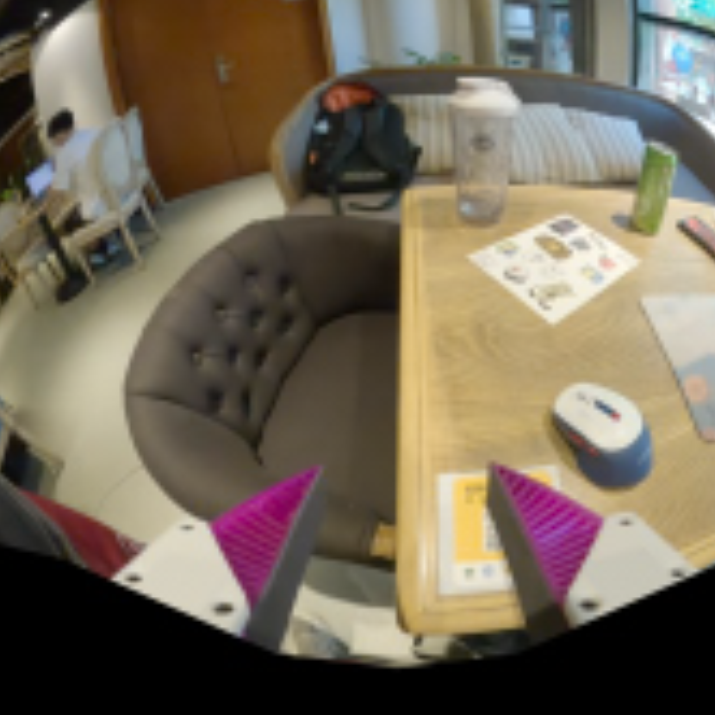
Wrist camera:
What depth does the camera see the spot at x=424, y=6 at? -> 69 inches
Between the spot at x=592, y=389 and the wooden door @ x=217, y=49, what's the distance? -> 133 inches
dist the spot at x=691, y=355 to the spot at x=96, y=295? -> 113 inches
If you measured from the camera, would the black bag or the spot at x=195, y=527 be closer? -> the spot at x=195, y=527
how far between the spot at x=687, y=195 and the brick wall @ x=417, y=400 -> There isn't a brick wall in this view.
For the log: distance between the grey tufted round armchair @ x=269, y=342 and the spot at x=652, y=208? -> 29 inches
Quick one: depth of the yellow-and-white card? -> 10 inches
